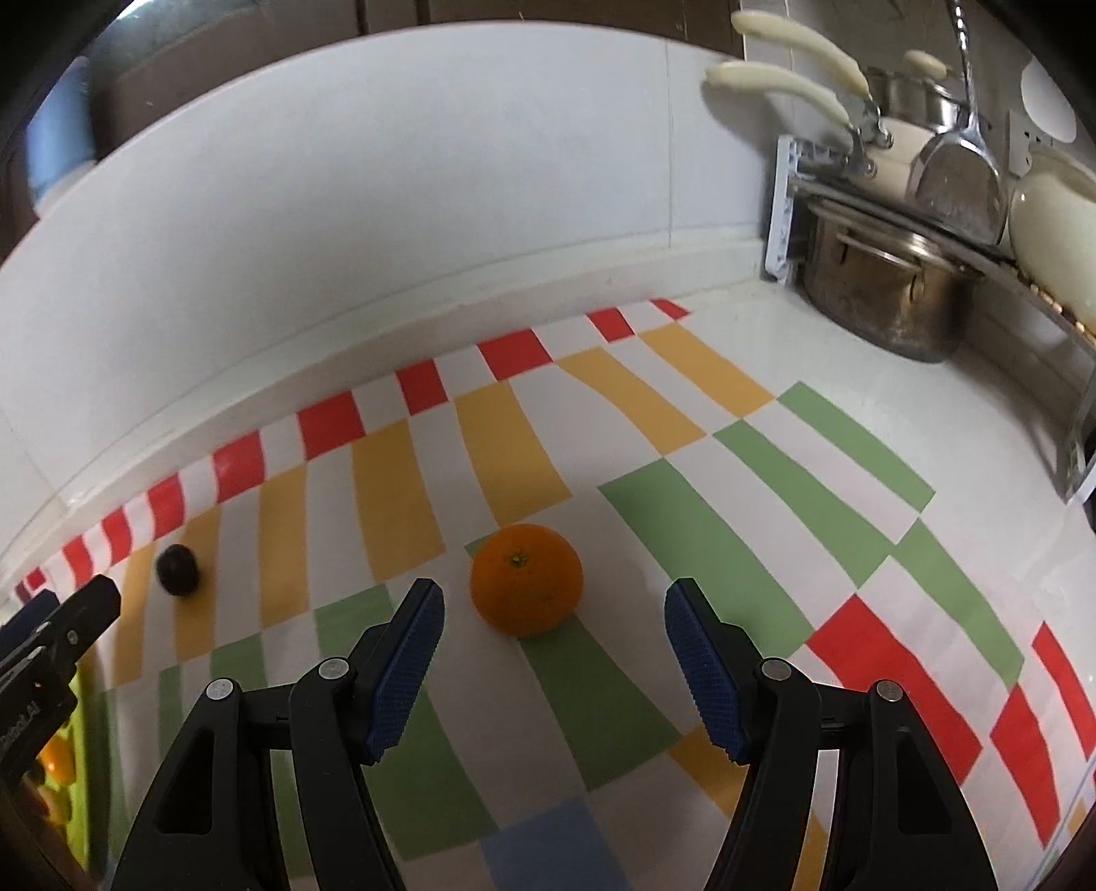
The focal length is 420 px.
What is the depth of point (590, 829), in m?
0.100
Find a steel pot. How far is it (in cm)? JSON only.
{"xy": [891, 288], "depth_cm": 24.9}
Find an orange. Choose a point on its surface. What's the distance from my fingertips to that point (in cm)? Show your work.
Where the fingertips would meet: pixel (558, 588), depth ≈ 12.9 cm
Orange: pixel (526, 580), depth ≈ 13.6 cm
Ahead = object depth − fingertip depth = 13.6 − 12.9 = 0.7 cm
Right of the fingertips ≈ -1.0 cm
Down from the fingertips ≈ -0.1 cm
Total distance = √(ahead² + right² + down²) = √(0.7² + (-1.0)² + (-0.1)²) = 1.2 cm
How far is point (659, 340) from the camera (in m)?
0.292
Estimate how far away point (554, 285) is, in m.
0.292
